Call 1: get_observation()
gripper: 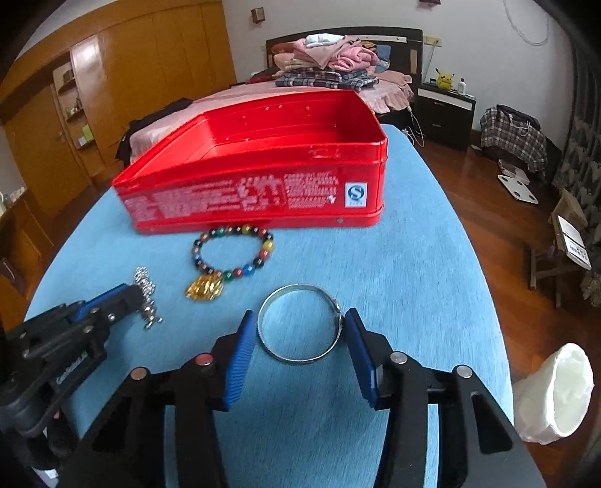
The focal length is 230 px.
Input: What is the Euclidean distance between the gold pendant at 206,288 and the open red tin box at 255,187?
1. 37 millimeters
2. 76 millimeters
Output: 2
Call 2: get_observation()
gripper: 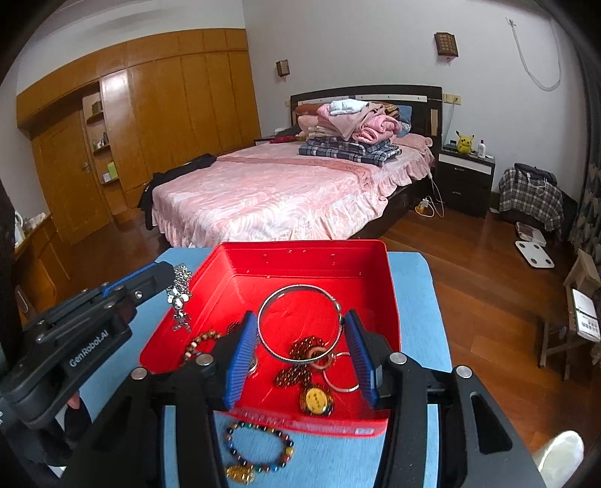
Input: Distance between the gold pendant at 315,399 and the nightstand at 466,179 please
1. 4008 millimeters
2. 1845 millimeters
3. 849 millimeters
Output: 2
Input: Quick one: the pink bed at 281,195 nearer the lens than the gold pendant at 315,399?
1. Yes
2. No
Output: 2
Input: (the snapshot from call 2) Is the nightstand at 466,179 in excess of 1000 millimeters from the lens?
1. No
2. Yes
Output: 2
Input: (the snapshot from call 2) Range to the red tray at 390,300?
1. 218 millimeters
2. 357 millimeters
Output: 1
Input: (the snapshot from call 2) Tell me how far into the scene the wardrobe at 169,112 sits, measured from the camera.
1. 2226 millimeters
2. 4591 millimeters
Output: 1
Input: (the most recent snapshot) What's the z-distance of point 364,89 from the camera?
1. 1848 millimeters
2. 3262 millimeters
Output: 1
